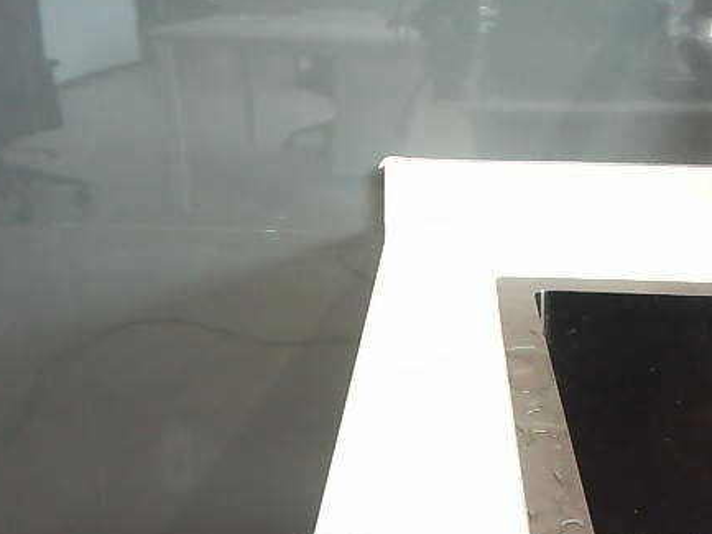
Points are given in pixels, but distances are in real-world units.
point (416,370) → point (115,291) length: 39 centimetres
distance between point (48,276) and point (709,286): 56 centimetres
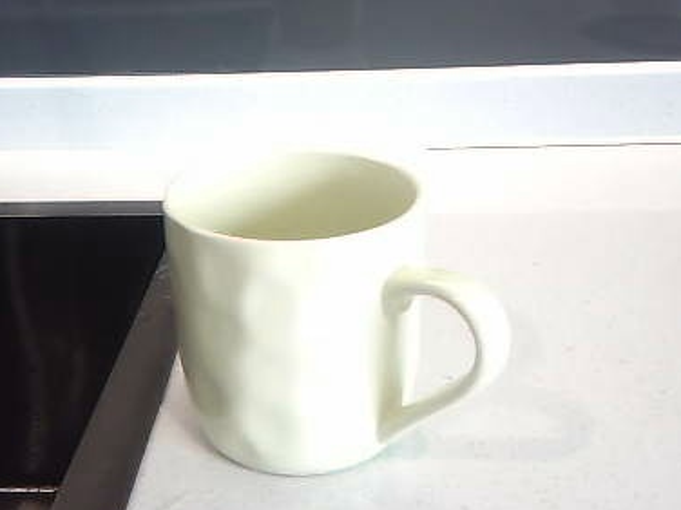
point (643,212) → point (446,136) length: 15 centimetres
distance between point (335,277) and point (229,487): 9 centimetres
